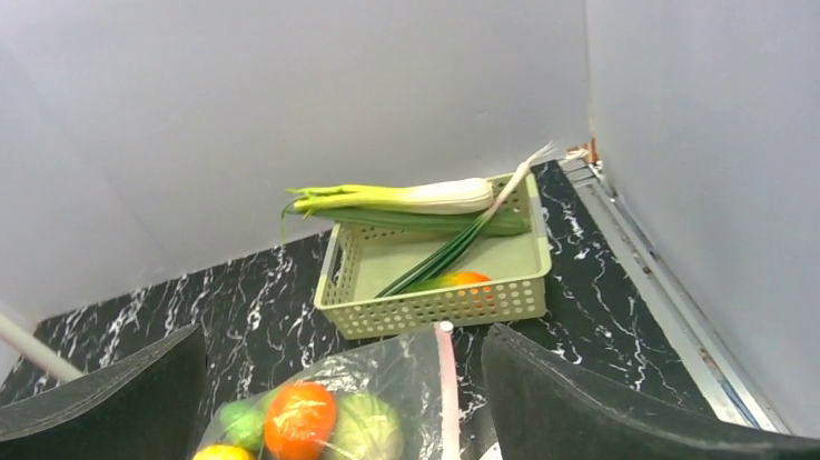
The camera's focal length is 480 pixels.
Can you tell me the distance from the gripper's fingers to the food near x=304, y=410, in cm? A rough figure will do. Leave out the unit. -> 35
